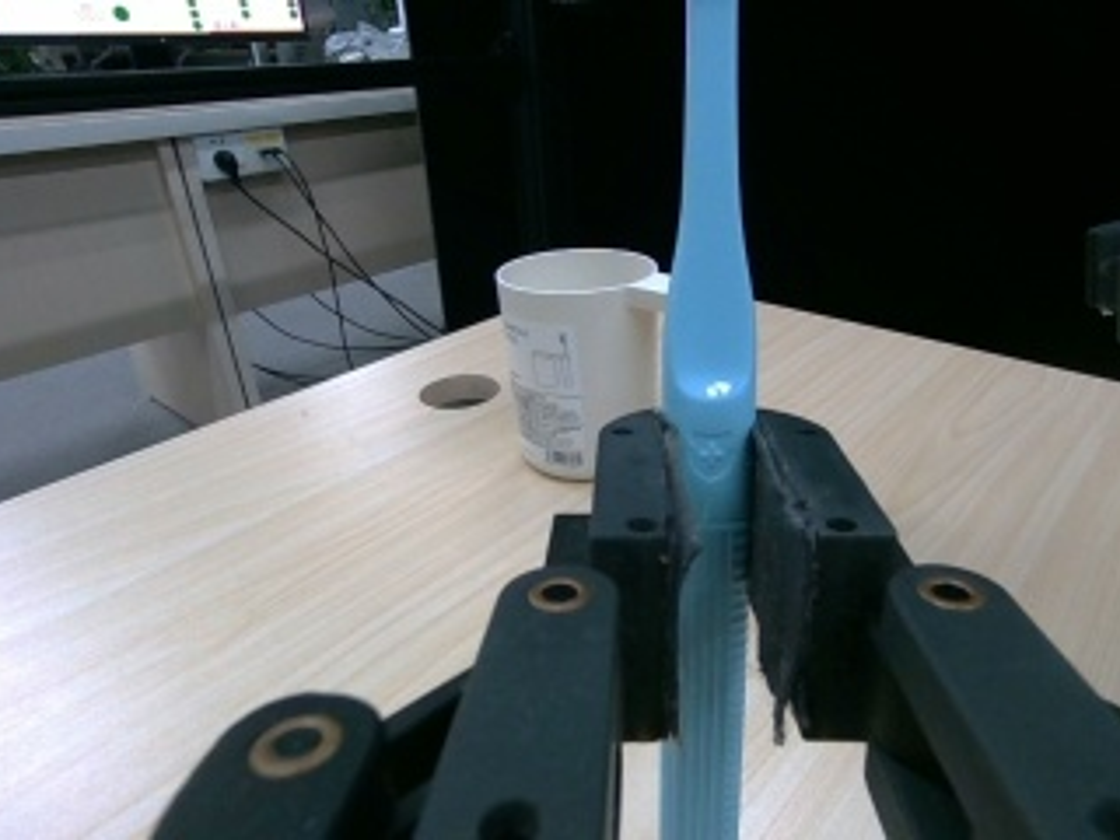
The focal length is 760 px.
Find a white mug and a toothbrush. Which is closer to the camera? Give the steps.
White mug: at (582, 295), depth: about 32.5 cm
Toothbrush: at (712, 306), depth: about 9.3 cm
Depths: 9.3 < 32.5
Closer to the camera: toothbrush
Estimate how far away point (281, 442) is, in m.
0.410
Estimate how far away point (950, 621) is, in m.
0.066
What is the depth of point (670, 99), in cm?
115.6
